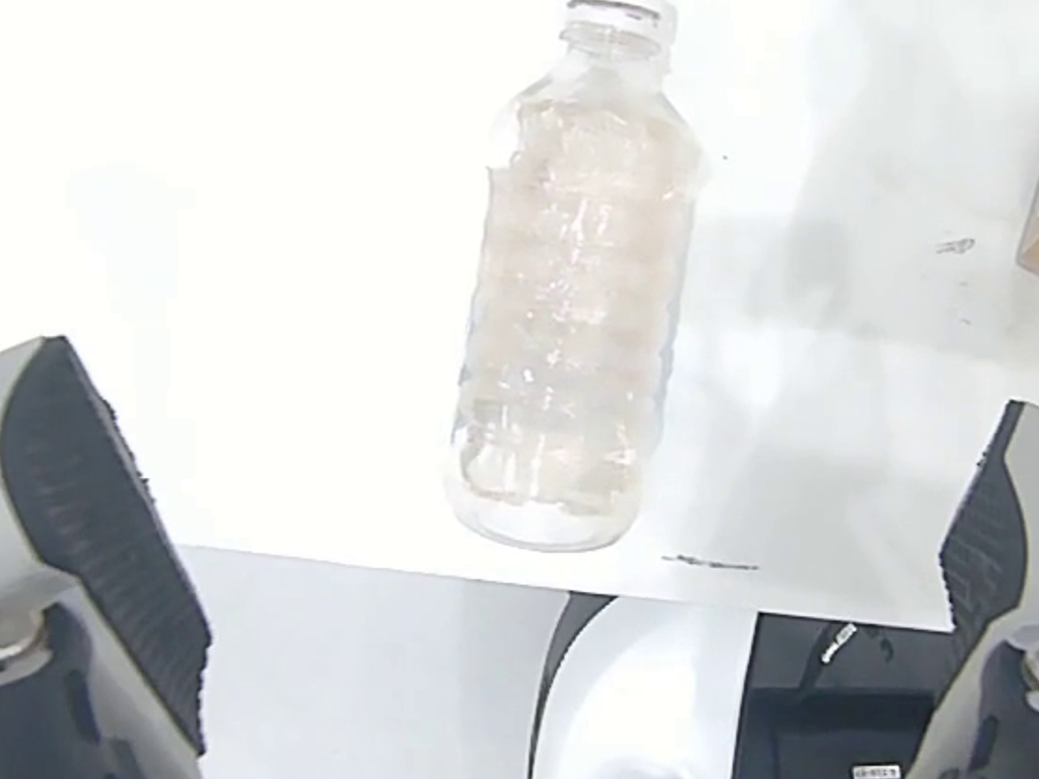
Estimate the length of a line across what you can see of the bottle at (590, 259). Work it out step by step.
Actual span ~ 6.3 cm
Endpoints: (482, 242), (681, 274)
Apparent span = sqrt((681 - 482)**2 + (274 - 242)**2) = 202 px
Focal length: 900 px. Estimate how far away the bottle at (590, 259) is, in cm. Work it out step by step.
Distance from the camera = focal length * actual span / apparent span = 900 * 6.3 / 202 = 28.1 cm
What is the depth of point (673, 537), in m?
0.342
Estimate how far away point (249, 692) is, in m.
1.063
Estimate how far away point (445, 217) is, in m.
0.321
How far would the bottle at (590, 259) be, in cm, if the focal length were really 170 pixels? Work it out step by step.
Distance from the camera = focal length * actual span / apparent span = 170 * 6.3 / 202 = 5.3 cm
